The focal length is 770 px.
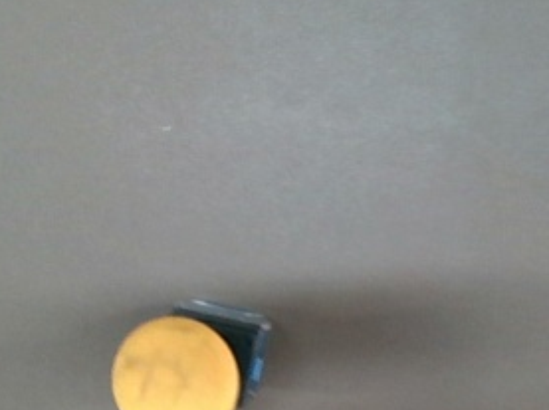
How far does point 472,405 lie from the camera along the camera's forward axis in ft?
0.98

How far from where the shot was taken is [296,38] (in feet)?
0.99

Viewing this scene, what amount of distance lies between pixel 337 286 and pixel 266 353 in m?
0.04

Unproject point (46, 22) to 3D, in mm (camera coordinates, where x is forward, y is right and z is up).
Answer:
(307, -90, 72)

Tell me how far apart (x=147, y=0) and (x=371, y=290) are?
0.14 m

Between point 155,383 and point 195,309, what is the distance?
0.07m

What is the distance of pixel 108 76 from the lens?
0.31 metres

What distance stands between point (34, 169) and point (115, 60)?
5.4cm

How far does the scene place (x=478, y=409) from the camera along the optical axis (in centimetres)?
29.9

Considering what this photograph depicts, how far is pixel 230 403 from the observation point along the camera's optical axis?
0.741ft

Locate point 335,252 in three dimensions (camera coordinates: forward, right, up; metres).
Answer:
(0.302, 0.024, -0.019)

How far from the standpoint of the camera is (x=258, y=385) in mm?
303

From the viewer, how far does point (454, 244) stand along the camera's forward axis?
0.980 ft

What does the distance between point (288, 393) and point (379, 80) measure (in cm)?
12.8

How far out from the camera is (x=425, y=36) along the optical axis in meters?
0.30

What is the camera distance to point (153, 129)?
30.5 cm

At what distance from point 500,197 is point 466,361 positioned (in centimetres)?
6.6

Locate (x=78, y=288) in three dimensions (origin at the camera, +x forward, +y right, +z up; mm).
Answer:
(308, -79, -34)
